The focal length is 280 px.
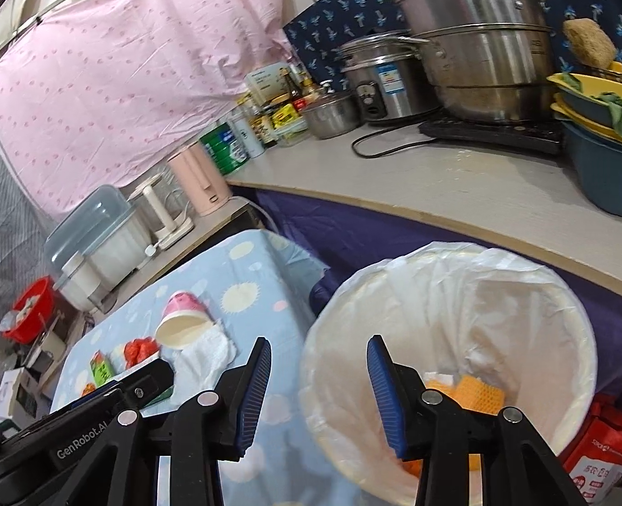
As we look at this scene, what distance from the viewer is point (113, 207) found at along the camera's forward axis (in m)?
0.752

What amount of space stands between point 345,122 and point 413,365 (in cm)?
69.0

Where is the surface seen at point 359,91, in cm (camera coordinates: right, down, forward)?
(12.2, -41.9, 63.2)

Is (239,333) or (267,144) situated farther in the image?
(267,144)

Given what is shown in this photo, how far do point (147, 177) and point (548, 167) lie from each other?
3.894ft

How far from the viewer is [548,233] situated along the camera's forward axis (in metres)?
0.213

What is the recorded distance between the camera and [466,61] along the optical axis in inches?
12.07

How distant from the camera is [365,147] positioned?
60.6 centimetres

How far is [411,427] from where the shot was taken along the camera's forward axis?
2.51 inches

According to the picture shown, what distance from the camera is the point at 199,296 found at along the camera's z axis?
17.48 inches

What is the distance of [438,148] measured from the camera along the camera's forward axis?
1.526 ft

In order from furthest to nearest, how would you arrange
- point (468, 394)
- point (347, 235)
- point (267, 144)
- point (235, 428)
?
point (267, 144) > point (347, 235) > point (468, 394) > point (235, 428)

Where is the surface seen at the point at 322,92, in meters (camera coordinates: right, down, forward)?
(0.033, -0.497, 0.767)

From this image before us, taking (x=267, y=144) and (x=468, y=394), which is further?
(x=267, y=144)

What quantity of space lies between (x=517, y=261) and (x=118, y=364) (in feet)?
2.002

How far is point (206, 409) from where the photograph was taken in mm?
68

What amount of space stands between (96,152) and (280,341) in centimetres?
101.2
